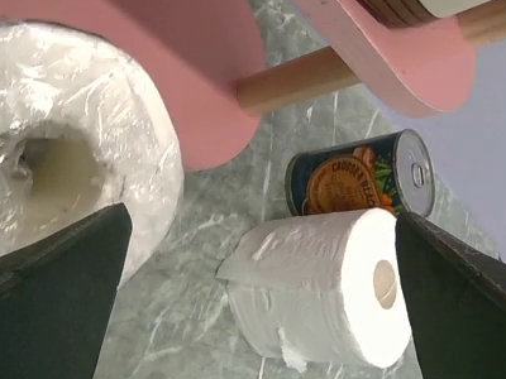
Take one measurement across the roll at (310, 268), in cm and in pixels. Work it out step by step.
Physical size ≈ 10.1 cm
Edge pixels: (304, 217), (321, 362)
Apparent size = √((321 - 304)² + (362 - 217)²) = 146 px
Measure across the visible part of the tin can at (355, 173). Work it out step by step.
Physical size ≈ 12.7 cm
Edge pixels: (287, 173), (433, 173)
Apparent size = 433 - 287 = 146 px
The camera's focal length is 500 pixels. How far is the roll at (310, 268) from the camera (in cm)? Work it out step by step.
Depth = focal length × physical size / apparent size = 500 × 10.1 / 146 = 34.6 cm
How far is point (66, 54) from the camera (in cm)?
14.9
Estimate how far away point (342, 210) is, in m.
0.411
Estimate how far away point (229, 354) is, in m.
0.359
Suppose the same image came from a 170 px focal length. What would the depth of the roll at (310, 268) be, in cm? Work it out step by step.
Depth = focal length × physical size / apparent size = 170 × 10.1 / 146 = 11.8 cm
